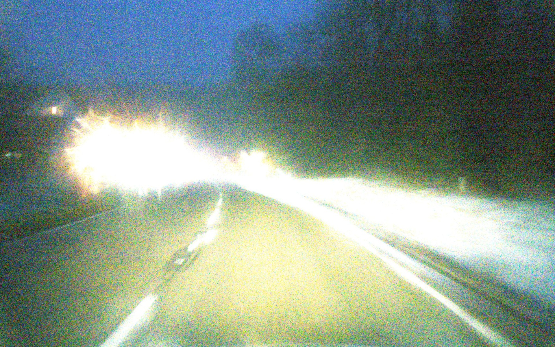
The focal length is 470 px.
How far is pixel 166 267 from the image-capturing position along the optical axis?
7.26m

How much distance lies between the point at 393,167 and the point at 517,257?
1475 centimetres

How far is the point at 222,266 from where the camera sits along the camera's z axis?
24.5ft

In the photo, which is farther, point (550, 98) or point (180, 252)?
point (550, 98)

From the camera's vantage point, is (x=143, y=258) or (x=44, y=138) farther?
(x=44, y=138)

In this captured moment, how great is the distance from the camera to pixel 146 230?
452 inches

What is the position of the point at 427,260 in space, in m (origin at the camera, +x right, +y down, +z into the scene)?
(2.36, 1.40, 7.61)

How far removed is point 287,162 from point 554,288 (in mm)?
45622

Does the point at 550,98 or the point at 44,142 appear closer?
the point at 550,98

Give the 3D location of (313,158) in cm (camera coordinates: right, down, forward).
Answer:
(275, -99, 4053)

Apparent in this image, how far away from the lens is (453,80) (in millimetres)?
17133

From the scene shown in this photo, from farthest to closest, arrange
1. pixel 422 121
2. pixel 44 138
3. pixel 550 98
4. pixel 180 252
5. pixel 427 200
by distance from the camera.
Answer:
pixel 44 138 > pixel 422 121 > pixel 427 200 > pixel 550 98 > pixel 180 252

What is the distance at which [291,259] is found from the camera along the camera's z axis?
8.15 meters

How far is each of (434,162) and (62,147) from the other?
69.9 metres

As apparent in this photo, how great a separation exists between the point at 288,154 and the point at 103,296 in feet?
152

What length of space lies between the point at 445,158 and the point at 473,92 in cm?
259

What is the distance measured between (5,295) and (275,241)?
5.45 metres

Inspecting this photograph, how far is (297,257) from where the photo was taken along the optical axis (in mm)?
8492

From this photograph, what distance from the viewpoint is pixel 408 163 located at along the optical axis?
77.6ft

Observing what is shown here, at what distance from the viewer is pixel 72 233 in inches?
425

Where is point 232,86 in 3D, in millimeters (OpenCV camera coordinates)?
(-6331, -10250, 59271)

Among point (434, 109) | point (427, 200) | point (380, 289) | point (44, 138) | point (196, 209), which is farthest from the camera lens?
point (44, 138)

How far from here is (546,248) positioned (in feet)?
25.9
